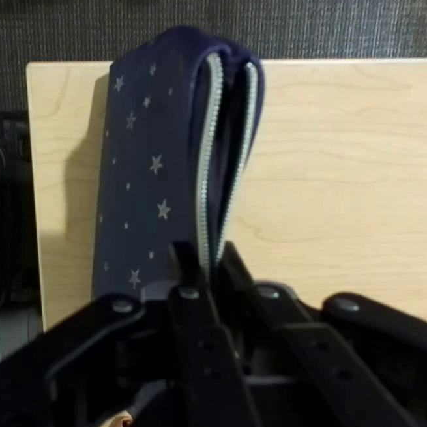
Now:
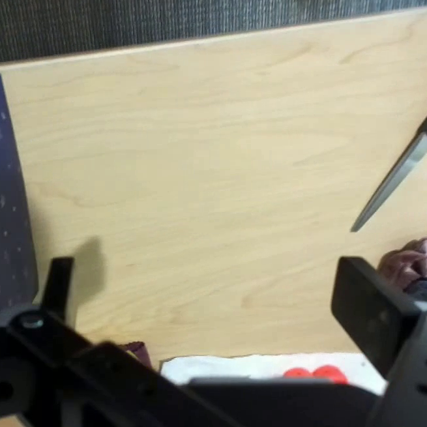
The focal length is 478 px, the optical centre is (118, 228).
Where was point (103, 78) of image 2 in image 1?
[320, 89]
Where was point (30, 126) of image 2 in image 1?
hidden
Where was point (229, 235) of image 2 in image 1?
out of view
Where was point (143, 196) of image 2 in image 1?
[335, 238]
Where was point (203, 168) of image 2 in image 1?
[415, 214]
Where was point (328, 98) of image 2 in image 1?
out of view
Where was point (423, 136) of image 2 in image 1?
out of view
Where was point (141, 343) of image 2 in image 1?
hidden
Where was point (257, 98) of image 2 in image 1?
out of view
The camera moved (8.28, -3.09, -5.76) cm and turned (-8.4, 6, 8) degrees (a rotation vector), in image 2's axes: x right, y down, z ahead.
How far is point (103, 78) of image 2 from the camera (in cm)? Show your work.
In image 1: (320, 89)
Lens distortion: small
Corrected for the turn = (320, 89) rotated by (8.4, -6, -8) degrees = (247, -9)
Shift in x = 247 - 103 = 144 px
Pixels from centre = 247 - 118 = 129 px
Depth = (focal length * move right - pixels from centre * move ahead) / shift = (478 * 8.28 - 129 * (-5.76)) / 144 = (3957.84 - (-743.04)) / 144 = 4700.88 / 144 = 32.6 cm
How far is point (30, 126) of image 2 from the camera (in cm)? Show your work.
In image 1: hidden, so can't triangulate
Depth by eye: about 33.2 cm
